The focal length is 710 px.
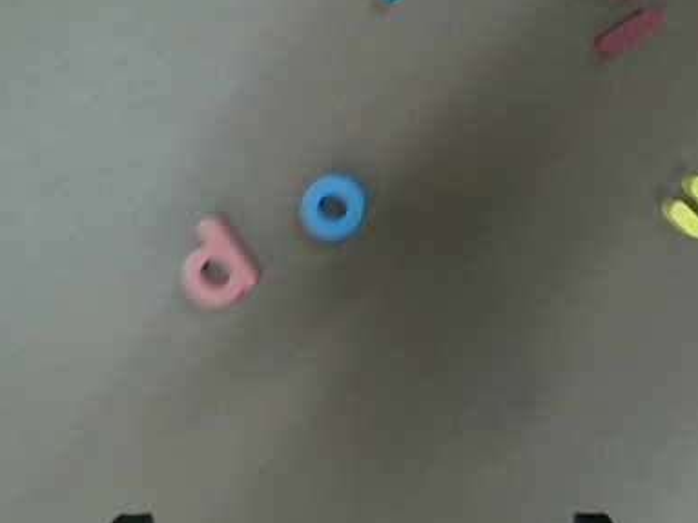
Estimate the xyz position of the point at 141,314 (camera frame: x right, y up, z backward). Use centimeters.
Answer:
(-8.2, -2.1, -28.8)

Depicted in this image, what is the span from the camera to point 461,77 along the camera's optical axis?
28.7 centimetres

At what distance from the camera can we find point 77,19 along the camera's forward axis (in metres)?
0.264

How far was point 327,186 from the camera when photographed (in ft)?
0.930

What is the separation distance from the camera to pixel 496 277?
0.306m

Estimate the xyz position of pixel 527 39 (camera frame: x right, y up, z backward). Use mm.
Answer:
(74, 92, -288)

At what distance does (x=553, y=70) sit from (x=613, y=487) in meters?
0.201

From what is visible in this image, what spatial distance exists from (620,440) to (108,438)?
231 mm

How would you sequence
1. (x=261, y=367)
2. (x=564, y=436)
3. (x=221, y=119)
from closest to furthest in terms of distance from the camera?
(x=221, y=119), (x=261, y=367), (x=564, y=436)

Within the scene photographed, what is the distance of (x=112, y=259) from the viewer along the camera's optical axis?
0.283 metres

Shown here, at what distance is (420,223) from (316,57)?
0.259 ft

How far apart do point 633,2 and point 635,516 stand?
0.800ft

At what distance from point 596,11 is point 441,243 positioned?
0.386ft

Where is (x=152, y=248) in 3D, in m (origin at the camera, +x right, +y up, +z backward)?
(-0.076, 0.005, -0.284)

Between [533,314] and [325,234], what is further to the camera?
[533,314]

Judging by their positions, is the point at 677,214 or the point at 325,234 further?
the point at 677,214

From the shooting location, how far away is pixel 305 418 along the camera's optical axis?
12.05 inches

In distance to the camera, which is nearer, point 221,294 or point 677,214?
point 221,294

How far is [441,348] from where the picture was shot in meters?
0.309

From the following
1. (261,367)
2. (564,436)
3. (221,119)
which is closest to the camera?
(221,119)

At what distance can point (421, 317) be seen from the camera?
0.305m

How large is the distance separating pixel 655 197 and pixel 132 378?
0.239 meters

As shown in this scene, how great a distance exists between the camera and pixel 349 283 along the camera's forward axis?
298mm
